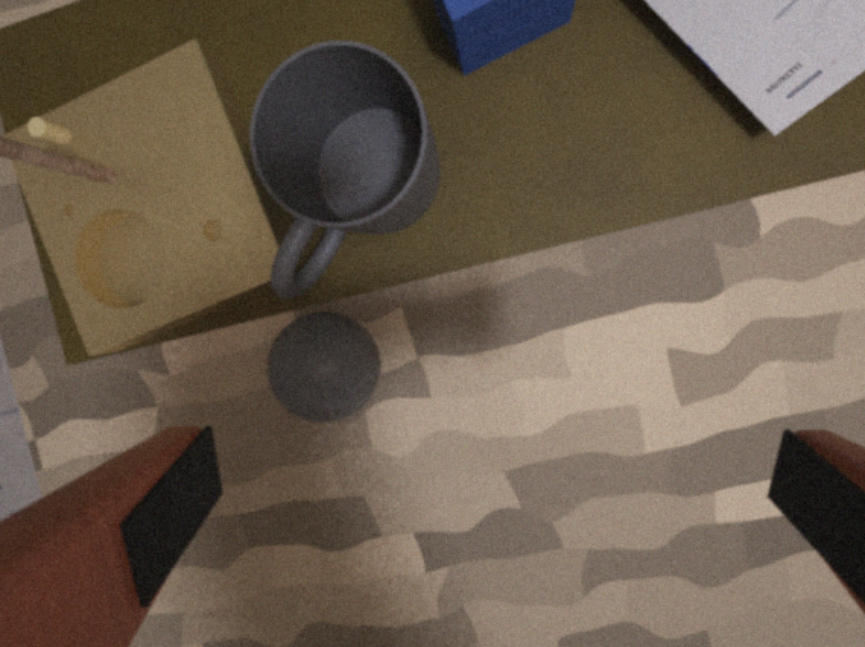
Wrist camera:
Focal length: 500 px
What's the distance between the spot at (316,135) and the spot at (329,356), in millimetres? 117
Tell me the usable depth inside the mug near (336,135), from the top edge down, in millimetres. 63
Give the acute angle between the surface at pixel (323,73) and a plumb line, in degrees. 2
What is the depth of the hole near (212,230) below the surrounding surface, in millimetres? 9
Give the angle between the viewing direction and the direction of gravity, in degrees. 10
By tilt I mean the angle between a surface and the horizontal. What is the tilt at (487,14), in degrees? 90
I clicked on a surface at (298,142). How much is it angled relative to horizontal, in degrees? 86
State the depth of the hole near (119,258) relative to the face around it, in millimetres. 18
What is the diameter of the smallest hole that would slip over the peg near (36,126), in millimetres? 10
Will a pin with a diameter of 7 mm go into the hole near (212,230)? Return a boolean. True
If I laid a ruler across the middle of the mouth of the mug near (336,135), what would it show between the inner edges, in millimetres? 71
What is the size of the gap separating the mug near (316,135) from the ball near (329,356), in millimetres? 10
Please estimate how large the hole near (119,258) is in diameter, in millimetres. 54
